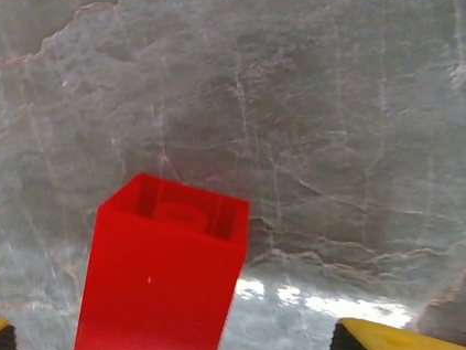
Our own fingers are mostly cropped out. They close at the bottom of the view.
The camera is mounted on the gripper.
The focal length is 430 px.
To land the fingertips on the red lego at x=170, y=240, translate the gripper zero centimetres to the left, two centimetres up and zero centimetres forward.
